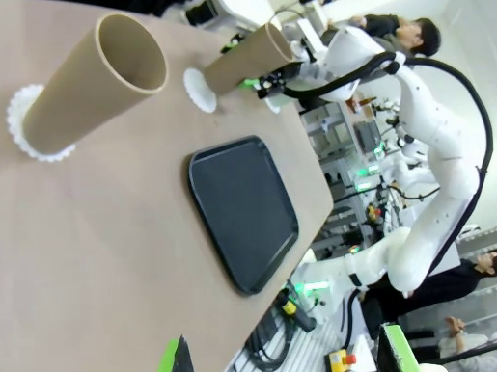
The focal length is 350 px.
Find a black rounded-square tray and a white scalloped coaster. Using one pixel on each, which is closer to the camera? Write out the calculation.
Black rounded-square tray: pixel (244, 212), depth ≈ 63.9 cm
White scalloped coaster: pixel (16, 124), depth ≈ 31.7 cm
Compare the depths: 31.7 < 63.9
Closer: white scalloped coaster
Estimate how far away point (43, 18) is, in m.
0.37
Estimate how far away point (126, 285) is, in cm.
40.7
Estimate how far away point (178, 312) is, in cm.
47.7
